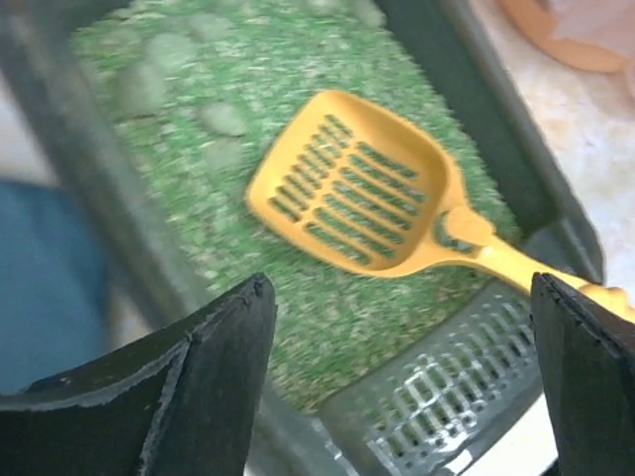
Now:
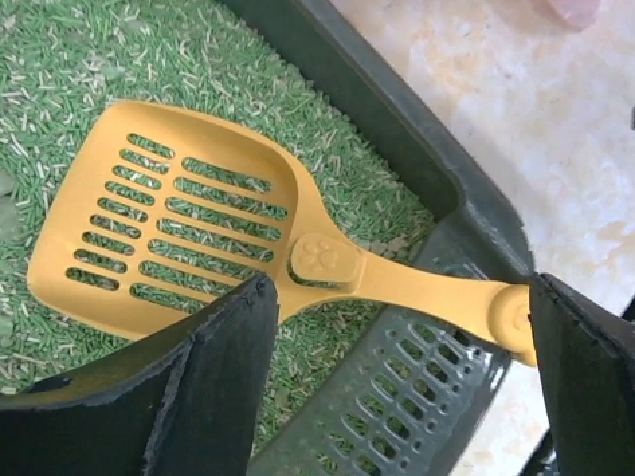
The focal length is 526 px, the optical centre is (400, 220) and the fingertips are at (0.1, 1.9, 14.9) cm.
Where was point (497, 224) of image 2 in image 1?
[583, 240]
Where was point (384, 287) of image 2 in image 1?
[500, 263]
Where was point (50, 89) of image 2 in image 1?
[280, 70]
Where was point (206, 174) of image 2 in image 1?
[371, 157]
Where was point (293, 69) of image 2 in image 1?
[440, 98]
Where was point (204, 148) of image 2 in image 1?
[375, 137]
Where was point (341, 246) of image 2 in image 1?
[479, 220]
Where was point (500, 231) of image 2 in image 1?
[584, 246]
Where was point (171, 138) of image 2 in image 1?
[354, 124]
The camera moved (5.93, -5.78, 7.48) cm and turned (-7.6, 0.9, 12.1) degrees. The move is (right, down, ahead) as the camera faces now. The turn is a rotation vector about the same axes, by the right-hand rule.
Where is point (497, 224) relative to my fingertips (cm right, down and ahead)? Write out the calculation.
In image 1: (583, 240)
Lens distortion: small
Corrected for the turn = (583, 240) rotated by (7.6, -0.9, -12.1) degrees = (568, 132)
Parallax in y = 132 - 224 = -92 px
Pixels from centre = 132 - 220 = -88 px
Depth = (focal length × move down - pixels from centre × move ahead) / parallax = (526 × (-5.78) - (-88) × 7.48) / (-92) = (-3040.28 - (-658.24)) / (-92) = -2382.04 / (-92) = 25.9 cm
Right of the camera = (x - centre x) × depth / focal length = (497 - 400) × 25.9 / 526 = 4.8 cm
Down from the camera = (y - centre y) × depth / focal length = (224 - 220) × 25.9 / 526 = 0.2 cm
From the fingertips = (right, down, depth) - fingertips = (4.8, 0.2, 25.9) - (0.1, 1.9, 14.9) = (4.7, -1.7, 11.0) cm
Between the fingers? no
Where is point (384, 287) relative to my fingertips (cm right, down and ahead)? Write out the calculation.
In image 1: (500, 263)
Lens distortion: small
Corrected for the turn = (500, 263) rotated by (7.6, -0.9, -12.1) degrees = (491, 173)
Parallax in y = 173 - 287 = -114 px
Pixels from centre = 173 - 220 = -47 px
Depth = (focal length × move down - pixels from centre × move ahead) / parallax = (526 × (-5.78) - (-47) × 7.48) / (-114) = (-3040.28 - (-351.56)) / (-114) = -2688.72 / (-114) = 23.6 cm
Right of the camera = (x - centre x) × depth / focal length = (384 - 400) × 23.6 / 526 = -0.7 cm
Down from the camera = (y - centre y) × depth / focal length = (287 - 220) × 23.6 / 526 = 3.0 cm
From the fingertips = (right, down, depth) - fingertips = (-0.7, 3.0, 23.6) - (0.1, 1.9, 14.9) = (-0.8, 1.1, 8.7) cm
Between the fingers? no
